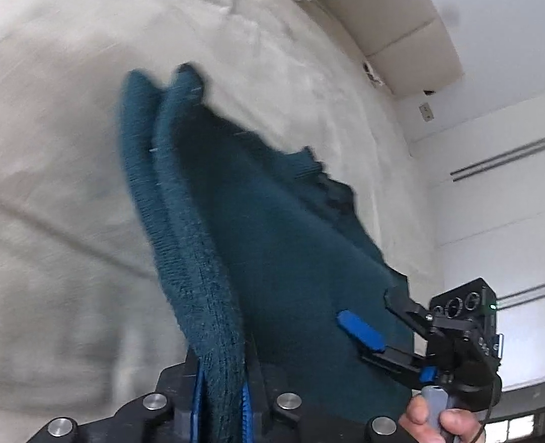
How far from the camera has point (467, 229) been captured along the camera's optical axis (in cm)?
183.2

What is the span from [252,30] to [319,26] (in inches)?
28.05

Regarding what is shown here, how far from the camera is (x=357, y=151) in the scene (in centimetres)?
62.9

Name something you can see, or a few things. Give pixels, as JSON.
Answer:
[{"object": "dark teal knitted garment", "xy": [260, 237]}]

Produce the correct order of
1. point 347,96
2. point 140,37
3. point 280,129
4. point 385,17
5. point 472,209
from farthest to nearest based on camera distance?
point 472,209
point 385,17
point 347,96
point 280,129
point 140,37

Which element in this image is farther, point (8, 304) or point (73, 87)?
point (73, 87)

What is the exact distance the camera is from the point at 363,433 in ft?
0.22

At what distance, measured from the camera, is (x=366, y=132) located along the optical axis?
784mm

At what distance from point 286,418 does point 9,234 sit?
12.8 cm

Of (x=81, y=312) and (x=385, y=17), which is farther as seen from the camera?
(x=385, y=17)

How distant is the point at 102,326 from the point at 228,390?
74 mm

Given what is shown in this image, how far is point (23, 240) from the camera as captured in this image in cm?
10.2

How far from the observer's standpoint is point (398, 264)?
632 mm

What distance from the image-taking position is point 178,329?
0.16 meters

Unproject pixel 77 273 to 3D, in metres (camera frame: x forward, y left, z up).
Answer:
(0.119, 0.088, -0.022)

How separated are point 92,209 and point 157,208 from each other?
1.60 inches

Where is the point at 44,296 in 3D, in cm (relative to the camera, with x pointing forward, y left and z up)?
(10.3, 9.6, -3.0)

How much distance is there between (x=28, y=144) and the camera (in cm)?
11.4
